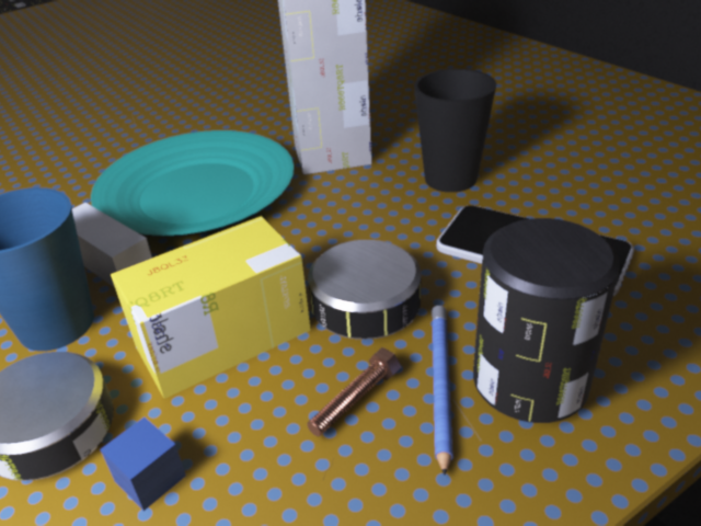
Input: Which would the camera see as farther away: point (133, 162) or the can near (41, 415)?
Output: Point (133, 162).
Input: How far into the scene is the plate near (193, 182), counting from the camera?
Output: 682 millimetres.
Input: Is the separation between the cup near (31, 271) and the camera under 900 millimetres? True or false?
Output: True.
Input: Along the viewing direction, how far away is the pen near (441, 389)?
Output: 438 millimetres.
Input: Point (119, 336) nearer to the lens than point (209, 134)? True or false?
Output: True.
Input: Which is closer: point (438, 450), point (512, 159)?
Output: Point (438, 450).
Input: Please tell me the depth of point (441, 21) as seen from the camera.
Output: 1035 millimetres.
Input: what depth is point (138, 210) at
Output: 641 millimetres.
